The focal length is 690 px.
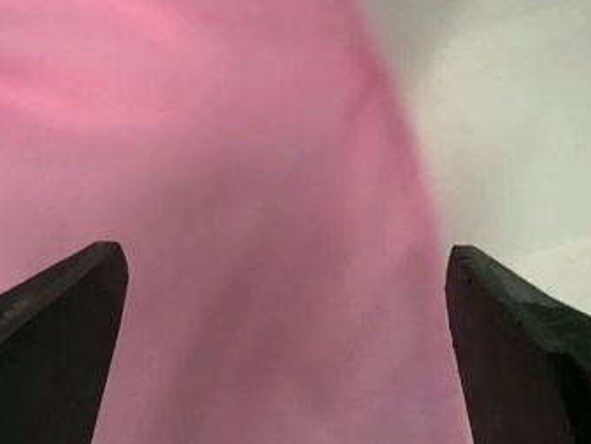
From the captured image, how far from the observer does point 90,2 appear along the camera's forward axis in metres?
0.257

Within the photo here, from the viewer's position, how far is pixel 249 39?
25.4 cm

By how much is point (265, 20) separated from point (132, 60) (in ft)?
0.171

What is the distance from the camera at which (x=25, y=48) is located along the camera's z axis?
0.258 m

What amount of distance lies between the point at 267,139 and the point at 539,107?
0.350 ft

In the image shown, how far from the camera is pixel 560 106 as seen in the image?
0.859 ft

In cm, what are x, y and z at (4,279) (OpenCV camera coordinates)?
(-10.9, 2.2, 26.1)

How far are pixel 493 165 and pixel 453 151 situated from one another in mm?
17

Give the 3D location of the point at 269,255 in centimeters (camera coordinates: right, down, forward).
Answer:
(-0.9, 1.2, 25.1)

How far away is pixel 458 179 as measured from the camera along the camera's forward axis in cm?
26.0

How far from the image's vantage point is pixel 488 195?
26.0cm

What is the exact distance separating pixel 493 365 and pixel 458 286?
29 mm

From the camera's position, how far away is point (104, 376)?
0.458ft

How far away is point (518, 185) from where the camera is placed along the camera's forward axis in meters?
0.260

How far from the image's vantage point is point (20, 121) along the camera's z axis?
25.9 cm

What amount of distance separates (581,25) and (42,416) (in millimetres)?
237

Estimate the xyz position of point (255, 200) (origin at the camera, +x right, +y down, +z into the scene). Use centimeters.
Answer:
(-1.4, -0.8, 24.9)
